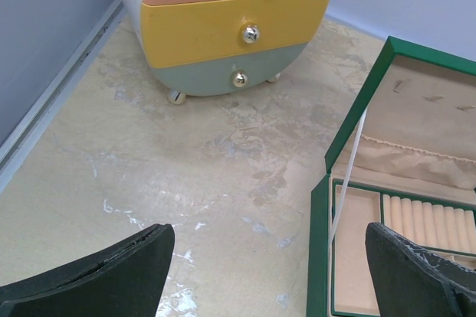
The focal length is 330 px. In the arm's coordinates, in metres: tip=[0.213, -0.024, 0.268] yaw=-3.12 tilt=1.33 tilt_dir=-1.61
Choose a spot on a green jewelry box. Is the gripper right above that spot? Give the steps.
Green jewelry box: pixel (457, 119)
Spot straight below the gripper: (219, 301)
Offset right in the image ≈ 0.235 m
Offset up in the image ≈ 0.183 m
Image right, in the arm's axes = (cos(yaw), sin(yaw)) = (cos(-3.12), sin(-3.12)) = (-1.000, -0.022)
Image up, in the arm's axes = (-sin(yaw), cos(yaw)) = (0.022, -1.000)
Move = offset right · image right + offset up · image up = 0.235 · (-1.000, -0.022) + 0.183 · (0.022, -1.000) = (-0.231, -0.188) m
Goal = tip + move = (0.213, -0.024) + (-0.231, -0.188) = (-0.018, -0.212) m
Length of the move = √((-0.231)² + (-0.188)²) = 0.298 m
Lined up (within 0.02 m)? 0.298 ≥ 0.02, so no
